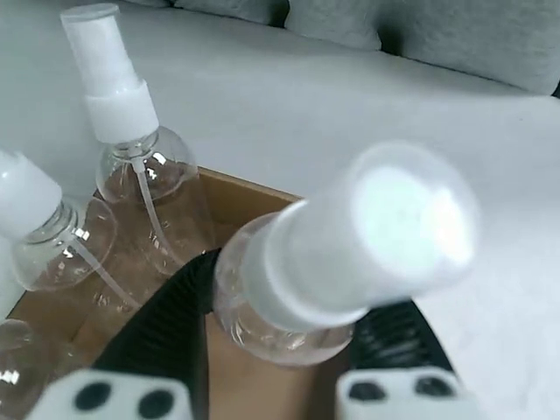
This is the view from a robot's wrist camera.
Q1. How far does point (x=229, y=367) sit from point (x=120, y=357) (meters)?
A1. 0.134 m

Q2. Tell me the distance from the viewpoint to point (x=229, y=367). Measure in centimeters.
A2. 20.6 cm

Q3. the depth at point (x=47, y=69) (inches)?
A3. 12.4 in

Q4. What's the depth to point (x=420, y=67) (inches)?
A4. 13.0 in

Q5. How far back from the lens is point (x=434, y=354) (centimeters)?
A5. 8.7 cm

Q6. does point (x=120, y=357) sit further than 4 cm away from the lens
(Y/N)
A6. Y

